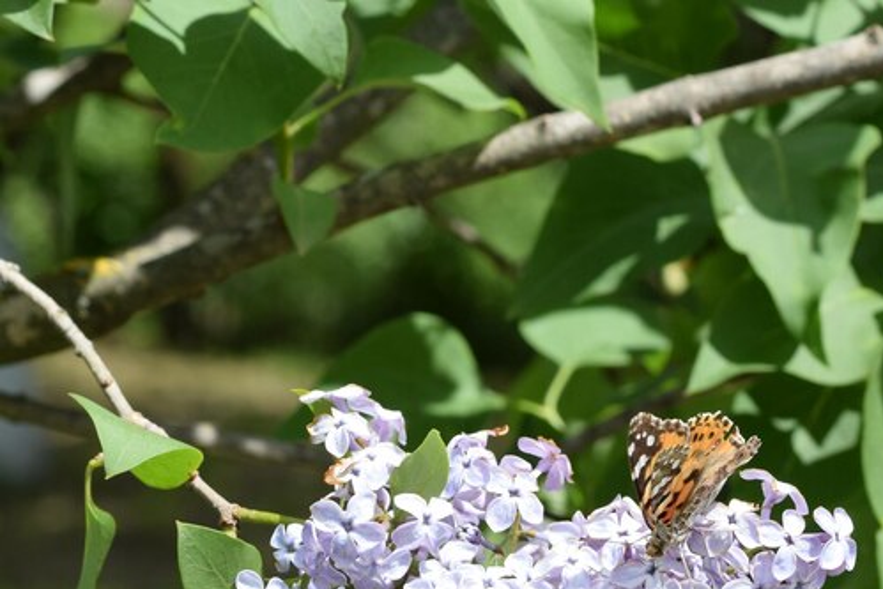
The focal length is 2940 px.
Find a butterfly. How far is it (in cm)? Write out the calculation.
Pixel: (682, 469)
Edge pixels: (646, 554), (717, 413)
Size in the image = √((717 - 646)² + (554 - 413)²) = 158 px
True size ≈ 3.1 cm
Distance from the camera = focal length × true size / size in the image = 2940 × 3.1 / 158 = 57.7 cm
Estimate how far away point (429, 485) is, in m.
0.550
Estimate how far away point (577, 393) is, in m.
0.913
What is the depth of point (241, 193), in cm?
78.4
